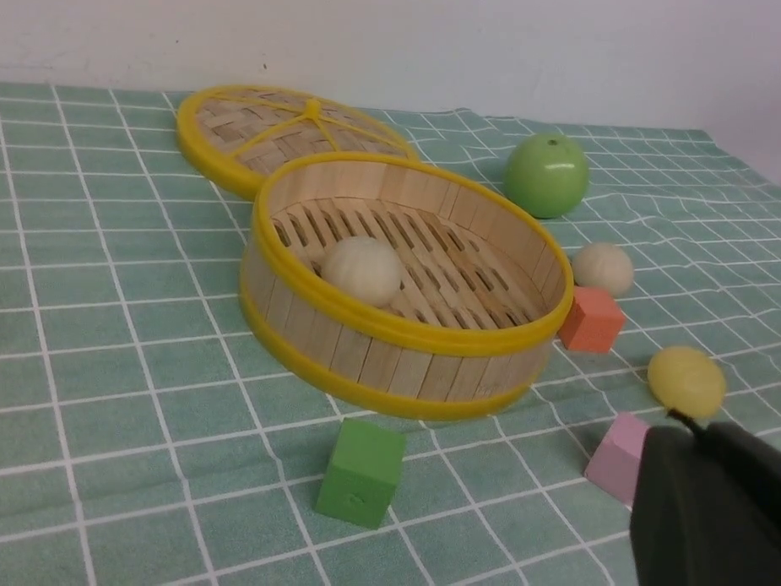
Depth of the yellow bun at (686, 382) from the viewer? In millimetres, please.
It's roughly 512 mm from the lens.
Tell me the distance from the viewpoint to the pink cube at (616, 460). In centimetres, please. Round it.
43 cm.
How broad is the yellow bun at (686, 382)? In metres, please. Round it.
0.05 m wide.
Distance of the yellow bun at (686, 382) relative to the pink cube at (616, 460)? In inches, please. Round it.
Roughly 4 in.
